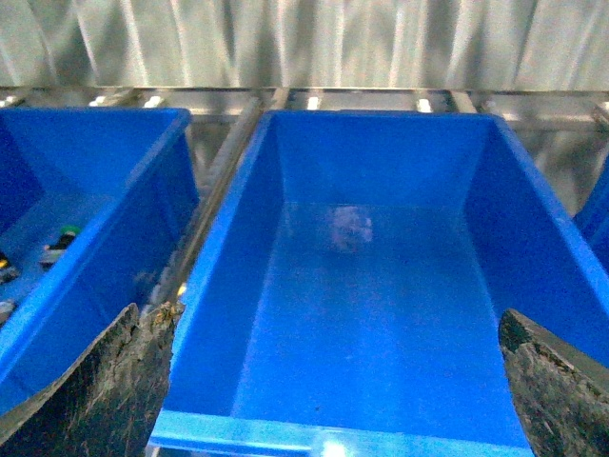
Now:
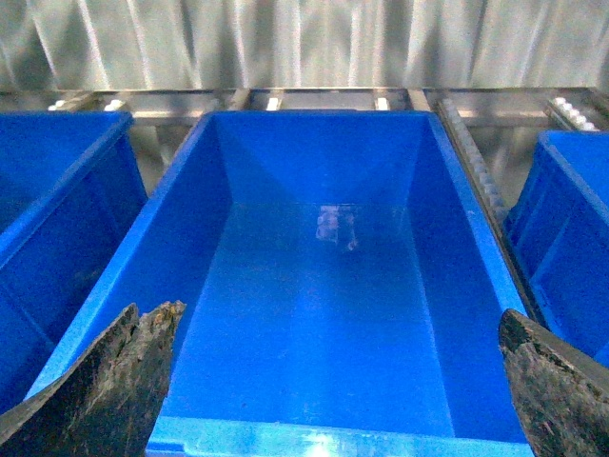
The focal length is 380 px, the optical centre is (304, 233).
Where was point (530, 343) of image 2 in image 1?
on the gripper
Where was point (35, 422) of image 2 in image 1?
on the gripper
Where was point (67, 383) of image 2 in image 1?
on the gripper
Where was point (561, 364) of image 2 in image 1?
on the gripper
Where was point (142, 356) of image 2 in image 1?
on the gripper
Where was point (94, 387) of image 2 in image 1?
on the gripper
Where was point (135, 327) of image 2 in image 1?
on the gripper
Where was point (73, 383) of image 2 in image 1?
on the gripper
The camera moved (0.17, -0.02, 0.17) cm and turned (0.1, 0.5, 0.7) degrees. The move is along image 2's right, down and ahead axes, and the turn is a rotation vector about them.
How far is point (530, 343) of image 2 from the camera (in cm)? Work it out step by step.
Same point in image 1: it moves with the camera, so can't triangulate
Estimated depth ≈ 8.6 cm
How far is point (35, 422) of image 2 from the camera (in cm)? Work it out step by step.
Same point in image 1: it moves with the camera, so can't triangulate
Estimated depth ≈ 6.2 cm
